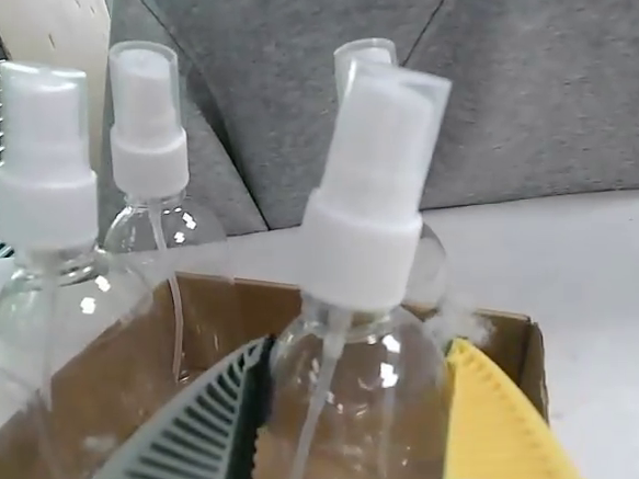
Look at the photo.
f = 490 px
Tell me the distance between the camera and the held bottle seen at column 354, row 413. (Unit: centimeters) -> Maybe 10.3 centimetres.
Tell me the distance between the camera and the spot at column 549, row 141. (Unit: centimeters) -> Maybe 34.3 centimetres.
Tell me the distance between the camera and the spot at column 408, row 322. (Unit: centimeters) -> Maybe 11.0 centimetres.
